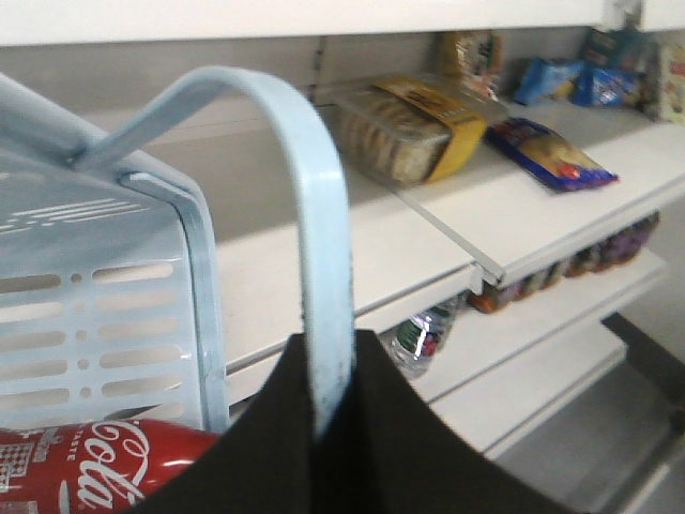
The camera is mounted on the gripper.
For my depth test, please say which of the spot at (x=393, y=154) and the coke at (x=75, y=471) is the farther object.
The spot at (x=393, y=154)
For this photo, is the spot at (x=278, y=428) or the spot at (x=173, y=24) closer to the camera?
The spot at (x=278, y=428)
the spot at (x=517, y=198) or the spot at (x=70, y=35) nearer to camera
The spot at (x=70, y=35)
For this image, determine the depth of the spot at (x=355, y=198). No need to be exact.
66 centimeters
